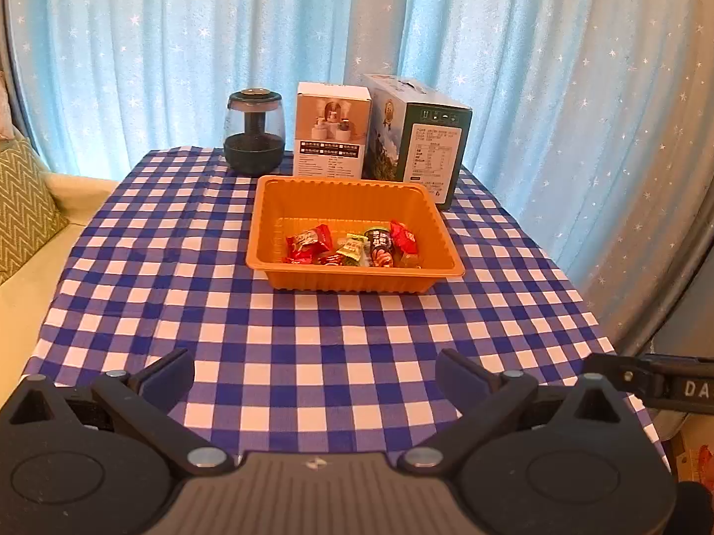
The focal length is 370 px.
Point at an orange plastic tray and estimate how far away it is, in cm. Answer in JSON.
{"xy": [288, 204], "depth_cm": 59.2}
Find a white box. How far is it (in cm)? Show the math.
Position in the image: (331, 115)
Endpoints: (295, 128), (366, 133)
Size in the image = sqrt((366 - 295)^2 + (133 - 128)^2) = 71 px
Physical size: about 13.2 cm
Distance = focal length * physical size / size in the image = 370 * 13.2 / 71 = 68.8 cm
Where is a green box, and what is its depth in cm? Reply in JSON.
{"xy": [417, 139], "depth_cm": 58.1}
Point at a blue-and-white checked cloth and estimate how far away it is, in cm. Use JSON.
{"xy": [296, 371], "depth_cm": 38.9}
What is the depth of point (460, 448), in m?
0.06
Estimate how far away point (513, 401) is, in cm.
7.5
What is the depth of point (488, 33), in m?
0.67
